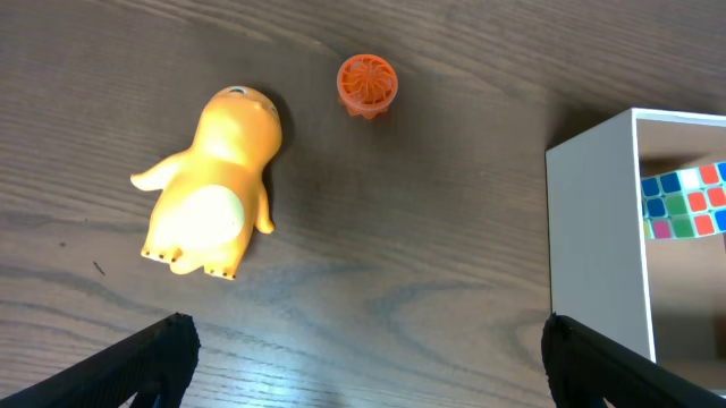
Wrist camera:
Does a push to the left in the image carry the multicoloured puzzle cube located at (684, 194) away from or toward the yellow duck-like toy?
toward
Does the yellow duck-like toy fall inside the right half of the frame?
no
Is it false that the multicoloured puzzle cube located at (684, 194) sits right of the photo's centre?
no
